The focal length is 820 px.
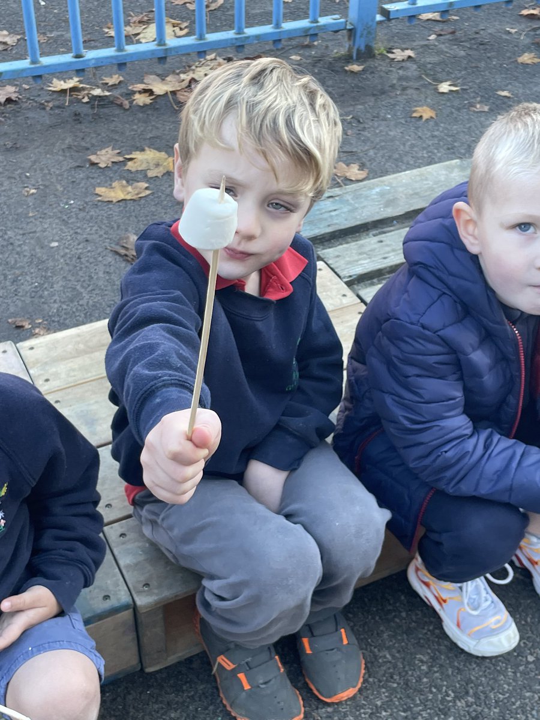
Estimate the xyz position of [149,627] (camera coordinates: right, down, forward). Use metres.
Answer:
(-0.27, 0.60, 1.82)

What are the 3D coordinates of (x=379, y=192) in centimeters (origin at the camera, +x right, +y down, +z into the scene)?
(45, -68, 334)

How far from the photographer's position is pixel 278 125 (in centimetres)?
158

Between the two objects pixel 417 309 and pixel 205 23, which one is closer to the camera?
pixel 417 309

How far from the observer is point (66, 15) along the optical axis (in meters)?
5.50

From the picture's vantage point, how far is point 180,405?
123 cm

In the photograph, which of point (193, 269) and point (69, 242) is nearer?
point (193, 269)

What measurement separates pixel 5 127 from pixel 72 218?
1027 millimetres

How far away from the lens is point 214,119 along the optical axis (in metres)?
1.58

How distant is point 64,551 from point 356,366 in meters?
0.85

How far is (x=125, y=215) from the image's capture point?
3.61m

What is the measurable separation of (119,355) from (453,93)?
155 inches

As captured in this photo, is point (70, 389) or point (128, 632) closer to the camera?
point (128, 632)

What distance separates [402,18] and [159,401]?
5.32 meters

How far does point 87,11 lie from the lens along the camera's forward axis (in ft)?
18.2

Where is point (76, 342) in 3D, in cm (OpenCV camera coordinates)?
(-57, -5, 243)

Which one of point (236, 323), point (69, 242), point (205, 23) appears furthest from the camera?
point (205, 23)

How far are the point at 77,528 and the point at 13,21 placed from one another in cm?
466

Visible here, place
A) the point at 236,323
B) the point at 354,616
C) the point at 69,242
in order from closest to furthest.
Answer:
the point at 236,323, the point at 354,616, the point at 69,242

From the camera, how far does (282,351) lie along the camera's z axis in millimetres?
1856

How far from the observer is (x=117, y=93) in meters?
4.64

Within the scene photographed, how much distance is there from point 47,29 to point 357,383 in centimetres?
424

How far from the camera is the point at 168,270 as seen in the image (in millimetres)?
1622
